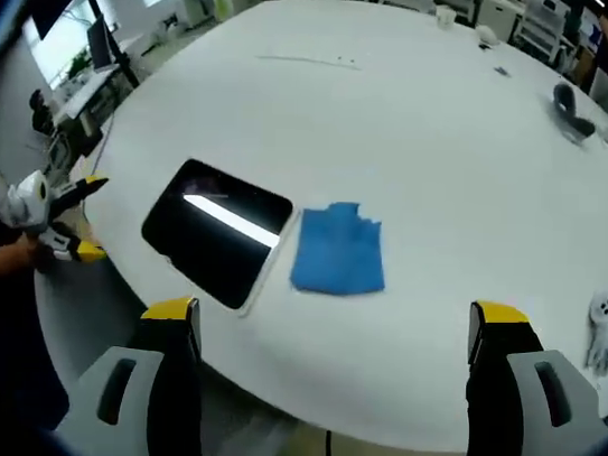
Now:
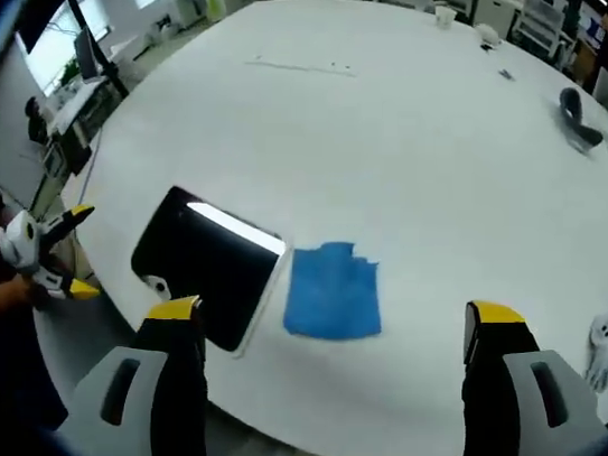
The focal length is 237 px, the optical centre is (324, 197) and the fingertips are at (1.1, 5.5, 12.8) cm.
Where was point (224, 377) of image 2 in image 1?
[227, 339]
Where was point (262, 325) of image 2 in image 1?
[269, 283]
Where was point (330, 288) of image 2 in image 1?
[337, 245]
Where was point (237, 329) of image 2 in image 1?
[243, 289]
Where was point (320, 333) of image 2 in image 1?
[327, 288]
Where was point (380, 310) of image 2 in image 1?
[383, 268]
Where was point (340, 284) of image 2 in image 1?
[346, 242]
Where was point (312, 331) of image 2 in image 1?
[319, 286]
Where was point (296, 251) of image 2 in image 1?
[305, 211]
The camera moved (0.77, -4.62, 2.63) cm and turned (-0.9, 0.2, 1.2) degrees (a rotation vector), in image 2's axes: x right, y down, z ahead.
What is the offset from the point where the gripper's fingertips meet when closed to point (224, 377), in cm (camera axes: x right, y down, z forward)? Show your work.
Same point in image 1: (227, 339)
Lens distortion: too large to triangulate
Estimated depth ≈ 20.4 cm
Right of the camera ≈ -12.0 cm
Down from the camera ≈ 21.5 cm
Offset = (right, down, depth) − fingertips = (-12.0, 21.5, 20.4) − (1.1, 5.5, 12.8) = (-13.1, 16.0, 7.6) cm
Between the fingers? no
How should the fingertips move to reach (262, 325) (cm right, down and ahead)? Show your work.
Same point in image 1: (269, 283)
Lens distortion: too large to triangulate
Estimated depth ≈ 23.6 cm
Right of the camera ≈ -7.1 cm
Down from the camera ≈ 14.6 cm
Offset = (right, down, depth) − fingertips = (-7.1, 14.6, 23.6) − (1.1, 5.5, 12.8) = (-8.2, 9.1, 10.8) cm
Between the fingers? no
